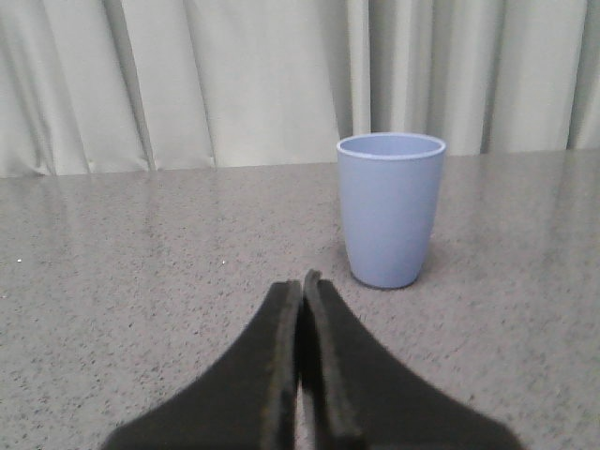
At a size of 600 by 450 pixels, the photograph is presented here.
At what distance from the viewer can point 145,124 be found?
0.66 m

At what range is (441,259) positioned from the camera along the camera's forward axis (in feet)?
1.30

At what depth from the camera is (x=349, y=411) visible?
0.06 m

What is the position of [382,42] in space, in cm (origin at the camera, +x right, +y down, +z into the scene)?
(12.1, -23.8, 68.0)

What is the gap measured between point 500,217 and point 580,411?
266 millimetres

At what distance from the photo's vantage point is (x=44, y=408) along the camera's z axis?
0.25 meters

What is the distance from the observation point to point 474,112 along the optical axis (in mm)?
698

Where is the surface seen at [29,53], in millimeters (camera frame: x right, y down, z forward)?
(-364, -201, 621)

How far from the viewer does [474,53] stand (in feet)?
2.18

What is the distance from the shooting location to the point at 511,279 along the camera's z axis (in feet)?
1.18

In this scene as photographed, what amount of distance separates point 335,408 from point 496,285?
323 millimetres

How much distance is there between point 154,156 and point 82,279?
323mm

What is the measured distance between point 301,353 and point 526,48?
2.368ft

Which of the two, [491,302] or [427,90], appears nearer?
[491,302]

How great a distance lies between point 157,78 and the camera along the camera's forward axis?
63.2 cm

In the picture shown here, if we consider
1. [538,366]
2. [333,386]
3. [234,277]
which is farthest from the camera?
[234,277]

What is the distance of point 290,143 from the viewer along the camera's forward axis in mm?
688

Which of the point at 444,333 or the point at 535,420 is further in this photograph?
the point at 444,333

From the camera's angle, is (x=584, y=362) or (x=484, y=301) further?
(x=484, y=301)

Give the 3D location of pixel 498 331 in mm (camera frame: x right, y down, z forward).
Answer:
(127, 82, 299)

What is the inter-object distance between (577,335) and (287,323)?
0.27 metres

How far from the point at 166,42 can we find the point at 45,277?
1.179 feet

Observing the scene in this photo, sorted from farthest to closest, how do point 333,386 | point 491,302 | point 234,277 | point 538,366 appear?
point 234,277 → point 491,302 → point 538,366 → point 333,386
